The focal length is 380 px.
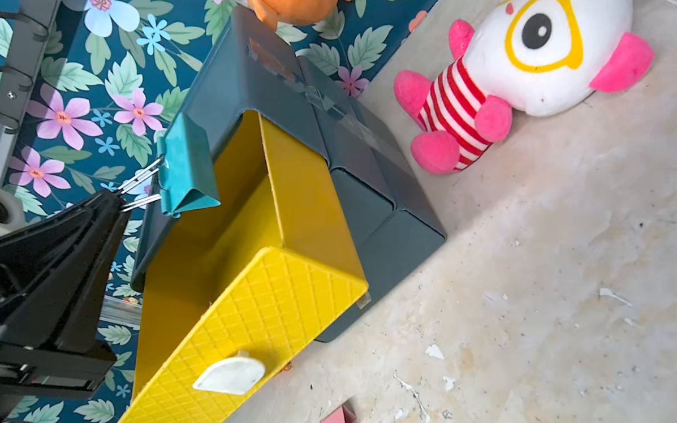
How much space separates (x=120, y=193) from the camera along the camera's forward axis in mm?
187

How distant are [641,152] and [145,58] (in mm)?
568

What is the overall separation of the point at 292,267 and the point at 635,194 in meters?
0.240

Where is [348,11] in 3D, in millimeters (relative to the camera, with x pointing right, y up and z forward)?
(13, 247, 535)

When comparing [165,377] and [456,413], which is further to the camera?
[456,413]

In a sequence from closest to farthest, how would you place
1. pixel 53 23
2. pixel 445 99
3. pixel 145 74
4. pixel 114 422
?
pixel 445 99
pixel 53 23
pixel 145 74
pixel 114 422

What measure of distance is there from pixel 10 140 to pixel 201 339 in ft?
1.764

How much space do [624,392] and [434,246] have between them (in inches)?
6.83

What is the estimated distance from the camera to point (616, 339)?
23.6 cm

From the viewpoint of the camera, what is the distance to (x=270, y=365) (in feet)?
0.748

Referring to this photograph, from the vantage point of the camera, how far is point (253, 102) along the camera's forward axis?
0.242 metres

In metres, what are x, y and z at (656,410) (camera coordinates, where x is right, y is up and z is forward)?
(0.181, -0.106, 0.208)

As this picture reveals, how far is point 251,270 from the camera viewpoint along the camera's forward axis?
174 millimetres

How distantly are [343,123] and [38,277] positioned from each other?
259 millimetres

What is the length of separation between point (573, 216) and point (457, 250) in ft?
0.314

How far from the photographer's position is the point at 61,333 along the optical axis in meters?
0.170

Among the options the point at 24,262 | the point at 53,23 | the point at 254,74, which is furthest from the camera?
the point at 53,23

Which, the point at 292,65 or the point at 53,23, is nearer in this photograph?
the point at 292,65

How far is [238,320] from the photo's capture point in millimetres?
194

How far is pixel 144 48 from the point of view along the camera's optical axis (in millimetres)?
533

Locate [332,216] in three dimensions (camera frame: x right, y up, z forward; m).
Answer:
(-0.003, -0.004, 0.227)

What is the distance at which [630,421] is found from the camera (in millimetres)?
214

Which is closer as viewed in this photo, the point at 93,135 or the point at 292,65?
the point at 292,65
